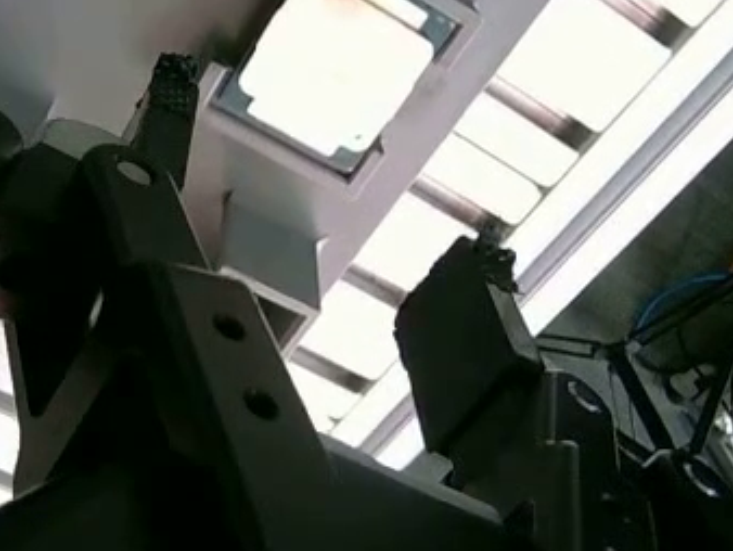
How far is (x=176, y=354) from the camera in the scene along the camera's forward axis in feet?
0.262

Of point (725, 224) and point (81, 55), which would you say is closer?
point (81, 55)

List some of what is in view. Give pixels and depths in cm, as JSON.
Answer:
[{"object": "cpu", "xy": [341, 63], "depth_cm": 23.4}]

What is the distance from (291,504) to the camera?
2.77 inches

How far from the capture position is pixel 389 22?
23.0 centimetres

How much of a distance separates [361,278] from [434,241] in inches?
1.13

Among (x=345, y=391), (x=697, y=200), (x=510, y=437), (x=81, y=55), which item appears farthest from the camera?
(x=697, y=200)

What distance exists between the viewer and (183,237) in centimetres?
10.1

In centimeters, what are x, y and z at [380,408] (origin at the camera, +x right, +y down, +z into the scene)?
(0.5, 5.1, 33.5)

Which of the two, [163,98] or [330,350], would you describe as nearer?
[163,98]

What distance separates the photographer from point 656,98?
10.79 inches

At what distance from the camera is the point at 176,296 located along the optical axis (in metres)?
0.086

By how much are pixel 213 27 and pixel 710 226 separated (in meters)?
1.244

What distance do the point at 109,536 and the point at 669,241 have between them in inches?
54.51

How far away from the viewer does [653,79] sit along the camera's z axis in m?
0.272

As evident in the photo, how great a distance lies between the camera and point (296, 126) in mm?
245

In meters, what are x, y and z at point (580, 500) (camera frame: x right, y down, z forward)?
(0.022, 0.024, 0.095)

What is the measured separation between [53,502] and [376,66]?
187 mm
